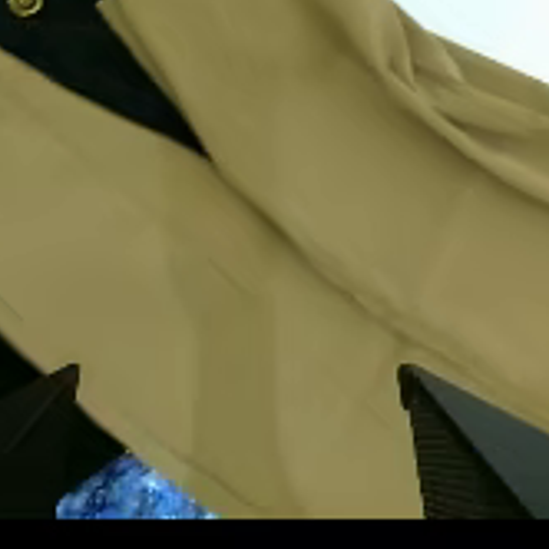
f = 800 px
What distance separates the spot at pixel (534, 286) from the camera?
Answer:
I'd say 0.551 m.
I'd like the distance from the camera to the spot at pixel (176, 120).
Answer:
Looks like 0.494 m.
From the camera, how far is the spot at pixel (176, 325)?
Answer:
Its depth is about 0.482 m.
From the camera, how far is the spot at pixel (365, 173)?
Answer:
I'd say 0.534 m.
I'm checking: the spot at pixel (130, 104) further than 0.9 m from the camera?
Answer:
no
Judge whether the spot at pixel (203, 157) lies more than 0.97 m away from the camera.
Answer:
no
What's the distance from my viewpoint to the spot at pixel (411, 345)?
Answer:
Looks like 0.530 m.
